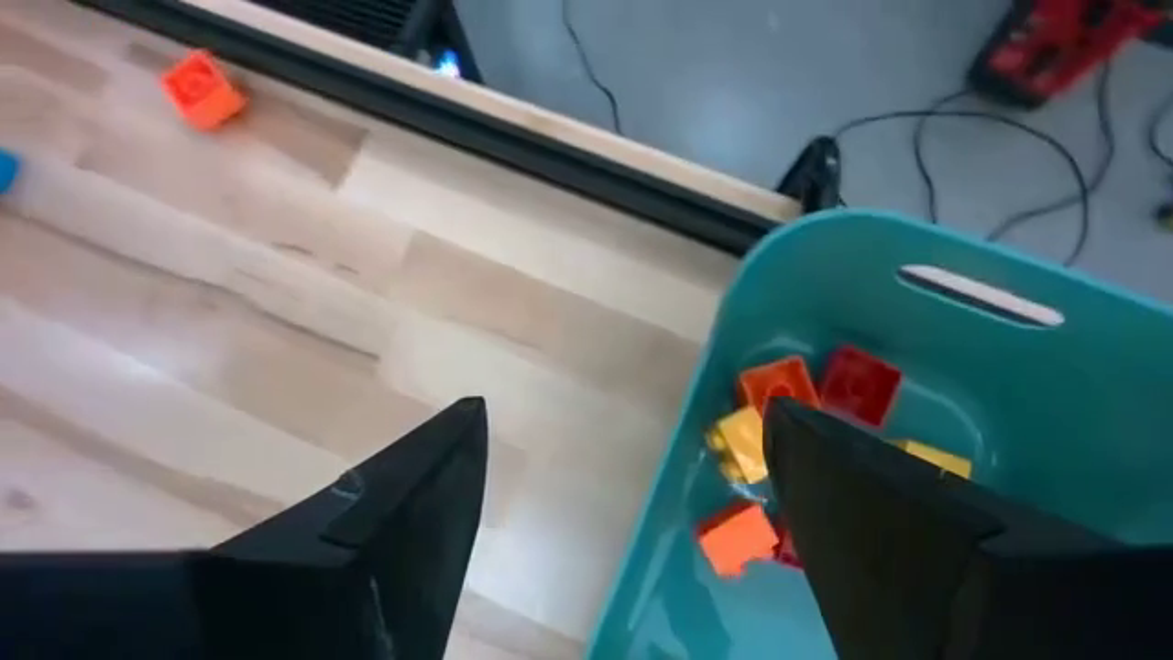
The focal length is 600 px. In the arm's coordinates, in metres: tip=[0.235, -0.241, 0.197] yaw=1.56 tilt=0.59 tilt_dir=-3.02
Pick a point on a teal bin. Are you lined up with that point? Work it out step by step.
Teal bin: at (1036, 365)
Spot straight below the gripper: (642, 449)
Offset right in the picture ≈ 0.162 m
Offset up in the picture ≈ 0.032 m
Picture right, in the arm's axes = (cos(yaw), sin(yaw)) = (cos(1.56), sin(1.56)) = (0.011, 1.000)
Picture up, in the arm's axes = (-sin(yaw), cos(yaw)) = (-1.000, 0.011)
Move = offset right × picture right + offset up × picture up = 0.162 × (0.011, 1.000) + 0.032 × (-1.000, 0.011) = (-0.030, 0.162) m
Target = tip + move = (0.235, -0.241) + (-0.030, 0.162) = (0.205, -0.079) m
Length of the move = √((-0.030)² + 0.162²) = 0.165 m
Lined up (within 0.02 m)? 0.165 ≥ 0.02, so no
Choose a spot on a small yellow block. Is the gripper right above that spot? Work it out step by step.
Small yellow block: at (735, 439)
Spot straight below the gripper: (642, 449)
Offset right in the picture ≈ 0.043 m
Offset up in the picture ≈ 0.004 m
Picture right, in the arm's axes = (cos(yaw), sin(yaw)) = (cos(1.56), sin(1.56)) = (0.011, 1.000)
Picture up, in the arm's axes = (-sin(yaw), cos(yaw)) = (-1.000, 0.011)
Move = offset right × picture right + offset up × picture up = 0.043 × (0.011, 1.000) + 0.004 × (-1.000, 0.011) = (-0.004, 0.043) m
Target = tip + move = (0.235, -0.241) + (-0.004, 0.043) = (0.231, -0.198) m
Length of the move = √((-0.004)² + 0.043²) = 0.043 m
Lined up (within 0.02 m)? 0.043 ≥ 0.02, so no
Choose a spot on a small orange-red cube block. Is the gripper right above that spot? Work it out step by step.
Small orange-red cube block: at (209, 101)
Spot straight below the gripper: (642, 449)
Offset right in the picture ≈ -0.246 m
Offset up in the picture ≈ 0.197 m
Picture right, in the arm's axes = (cos(yaw), sin(yaw)) = (cos(1.56), sin(1.56)) = (0.011, 1.000)
Picture up, in the arm's axes = (-sin(yaw), cos(yaw)) = (-1.000, 0.011)
Move = offset right × picture right + offset up × picture up = -0.246 × (0.011, 1.000) + 0.197 × (-1.000, 0.011) = (-0.200, -0.244) m
Target = tip + move = (0.235, -0.241) + (-0.200, -0.244) = (0.035, -0.485) m
Length of the move = √((-0.200)² + (-0.244)²) = 0.315 m
Lined up (within 0.02 m)? 0.315 ≥ 0.02, so no
